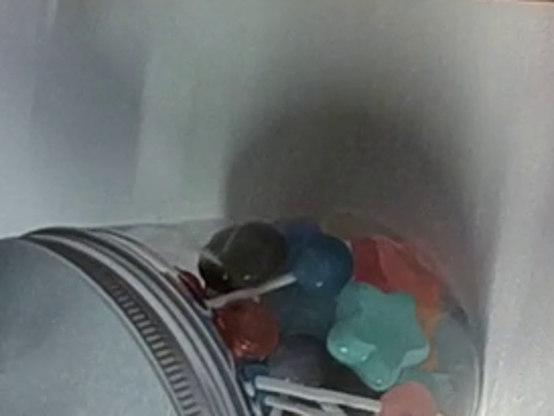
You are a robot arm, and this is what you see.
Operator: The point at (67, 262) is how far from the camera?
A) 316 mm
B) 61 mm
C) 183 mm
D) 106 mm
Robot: D
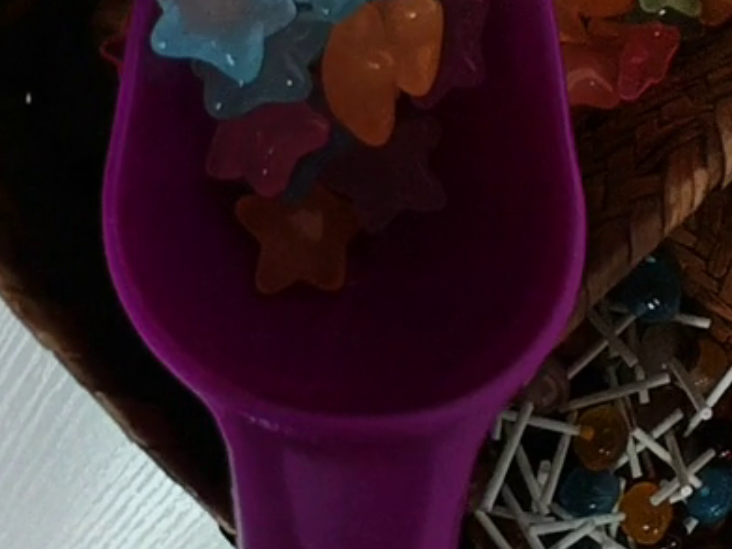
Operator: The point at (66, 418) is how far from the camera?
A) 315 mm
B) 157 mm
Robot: B
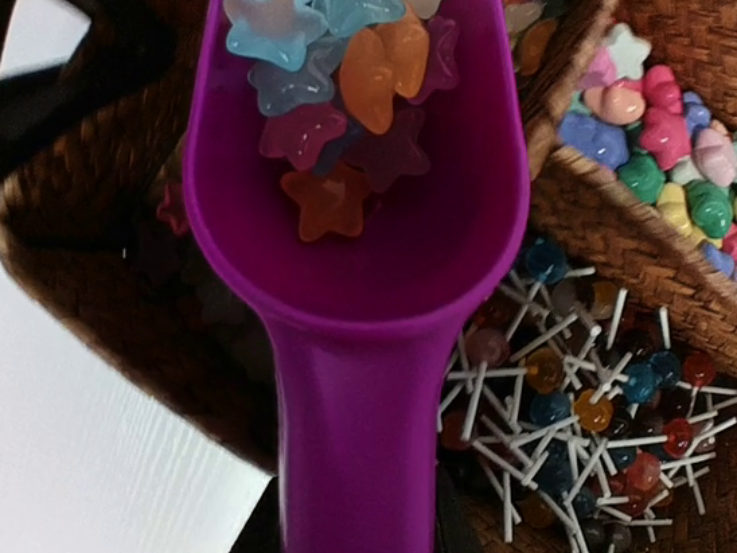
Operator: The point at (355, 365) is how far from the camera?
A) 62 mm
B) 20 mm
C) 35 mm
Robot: A
